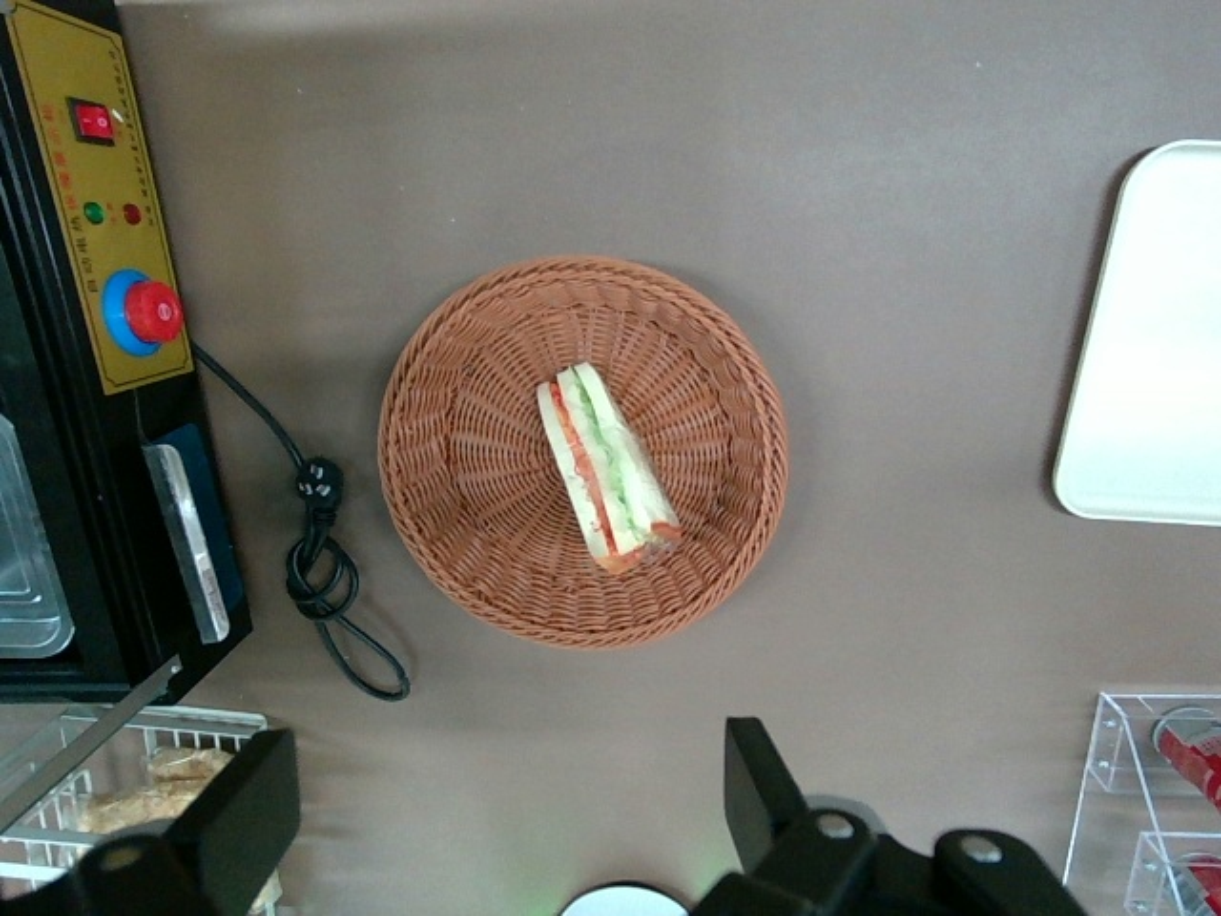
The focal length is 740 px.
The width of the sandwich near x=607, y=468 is 5.7 cm.
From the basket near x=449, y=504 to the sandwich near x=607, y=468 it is 15.8 cm.
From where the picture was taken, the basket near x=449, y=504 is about 57.8 cm away.
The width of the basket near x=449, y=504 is 29.2 cm.
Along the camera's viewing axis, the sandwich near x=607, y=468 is 48.5 cm out.
